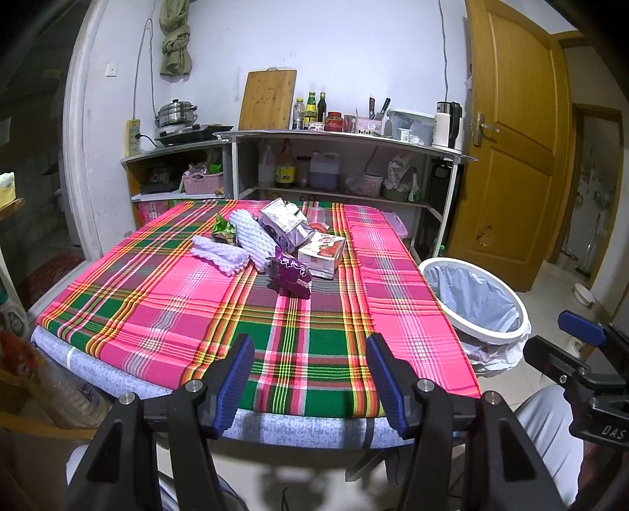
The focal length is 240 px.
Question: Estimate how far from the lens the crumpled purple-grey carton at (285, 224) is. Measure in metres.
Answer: 0.310 metres

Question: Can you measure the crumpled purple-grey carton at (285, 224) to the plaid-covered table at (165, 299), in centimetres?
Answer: 18.4 centimetres

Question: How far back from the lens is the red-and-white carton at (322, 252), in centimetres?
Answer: 32.4 centimetres

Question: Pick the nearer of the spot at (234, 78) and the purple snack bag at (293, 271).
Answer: the purple snack bag at (293, 271)

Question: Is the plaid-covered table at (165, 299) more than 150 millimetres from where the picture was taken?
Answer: yes

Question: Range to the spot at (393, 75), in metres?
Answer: 1.003 metres

